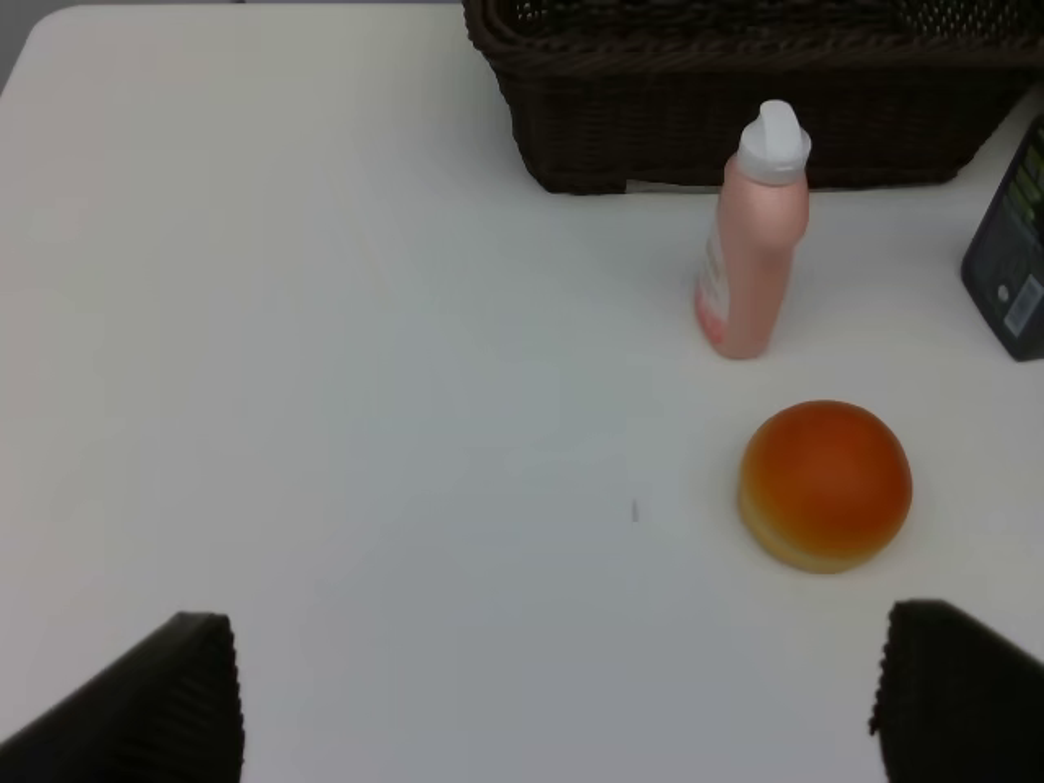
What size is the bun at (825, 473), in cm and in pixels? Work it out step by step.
True size ~ 6.8 cm
Opposite edges: (825, 402), (825, 571)
Size in pixels = 571 - 402 = 169 px
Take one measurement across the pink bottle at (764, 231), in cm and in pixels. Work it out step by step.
True size ~ 3.6 cm
Opposite edges: (716, 219), (798, 240)
Size in pixels = sqrt((798 - 716)**2 + (240 - 219)**2) = 85 px
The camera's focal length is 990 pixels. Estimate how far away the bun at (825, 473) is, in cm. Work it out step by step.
Distance from the camera = focal length * true size / size in pixels = 990 * 6.8 / 169 = 39.8 cm
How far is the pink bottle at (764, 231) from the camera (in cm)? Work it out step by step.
Distance from the camera = focal length * true size / size in pixels = 990 * 3.6 / 85 = 41.9 cm
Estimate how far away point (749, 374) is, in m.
0.476
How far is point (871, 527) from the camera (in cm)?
38.6
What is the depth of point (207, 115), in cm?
57.5
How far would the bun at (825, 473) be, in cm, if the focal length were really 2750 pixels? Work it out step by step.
Distance from the camera = focal length * true size / size in pixels = 2750 * 6.8 / 169 = 110.7 cm
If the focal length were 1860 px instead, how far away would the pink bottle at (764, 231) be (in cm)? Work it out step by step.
Distance from the camera = focal length * true size / size in pixels = 1860 * 3.6 / 85 = 78.8 cm
